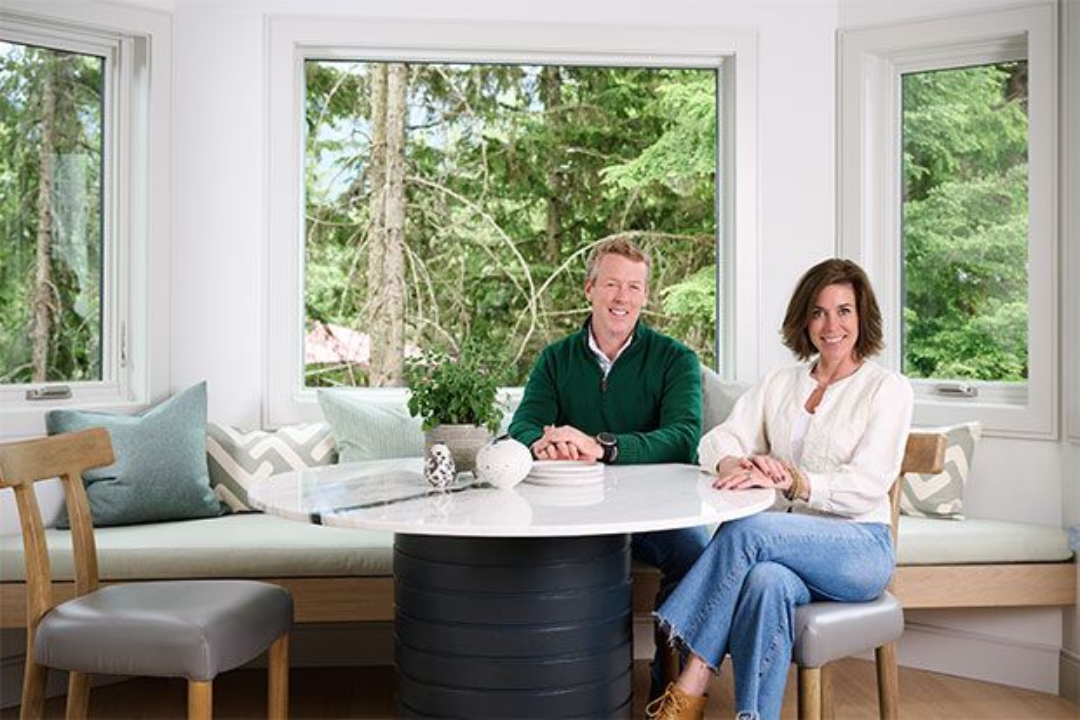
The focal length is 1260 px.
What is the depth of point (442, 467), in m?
2.98
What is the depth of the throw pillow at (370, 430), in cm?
422.7
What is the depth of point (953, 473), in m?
4.22
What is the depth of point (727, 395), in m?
4.32
